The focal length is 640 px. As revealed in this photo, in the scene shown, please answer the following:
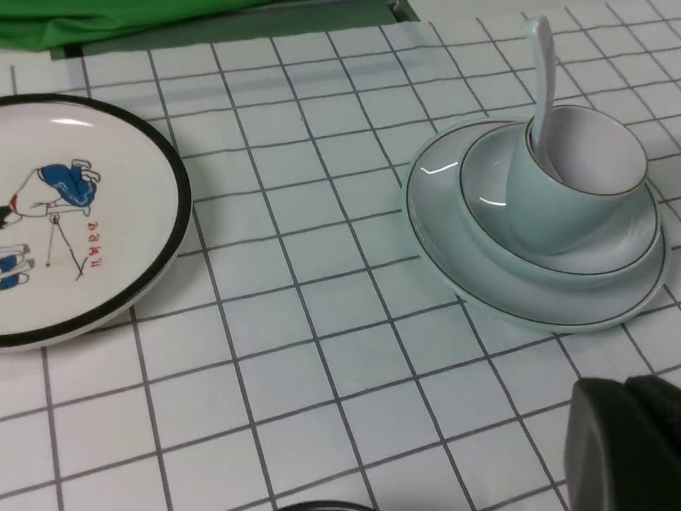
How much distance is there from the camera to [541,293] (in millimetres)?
391

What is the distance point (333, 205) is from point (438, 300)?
98 millimetres

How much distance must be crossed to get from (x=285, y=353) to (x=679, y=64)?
0.465 metres

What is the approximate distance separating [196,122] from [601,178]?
28.0 cm

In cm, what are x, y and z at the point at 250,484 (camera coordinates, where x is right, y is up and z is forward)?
(-4.5, -11.5, 32.4)

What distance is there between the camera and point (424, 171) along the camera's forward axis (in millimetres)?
439

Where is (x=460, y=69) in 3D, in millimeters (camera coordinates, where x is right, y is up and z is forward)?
(102, 157, 539)

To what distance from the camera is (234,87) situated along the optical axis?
49.4cm

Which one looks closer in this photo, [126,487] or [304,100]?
[126,487]

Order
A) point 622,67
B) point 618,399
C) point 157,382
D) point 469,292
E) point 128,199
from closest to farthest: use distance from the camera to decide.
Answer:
point 618,399
point 157,382
point 469,292
point 128,199
point 622,67

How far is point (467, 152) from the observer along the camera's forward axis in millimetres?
407

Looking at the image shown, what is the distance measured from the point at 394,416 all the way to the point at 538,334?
0.110 meters

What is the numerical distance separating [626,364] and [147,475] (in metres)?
0.282

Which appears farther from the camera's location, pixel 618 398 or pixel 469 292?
pixel 469 292

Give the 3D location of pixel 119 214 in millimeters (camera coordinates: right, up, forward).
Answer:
(-136, 25, 406)

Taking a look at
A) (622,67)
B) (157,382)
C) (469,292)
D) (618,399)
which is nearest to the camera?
(618,399)

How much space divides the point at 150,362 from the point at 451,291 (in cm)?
18.4

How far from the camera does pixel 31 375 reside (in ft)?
1.140

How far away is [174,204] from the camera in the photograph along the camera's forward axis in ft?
1.313

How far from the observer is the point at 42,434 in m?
0.330

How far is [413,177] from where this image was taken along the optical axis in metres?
0.434

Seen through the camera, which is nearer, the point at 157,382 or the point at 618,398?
the point at 618,398

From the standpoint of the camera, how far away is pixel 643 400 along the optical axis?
8.8 cm
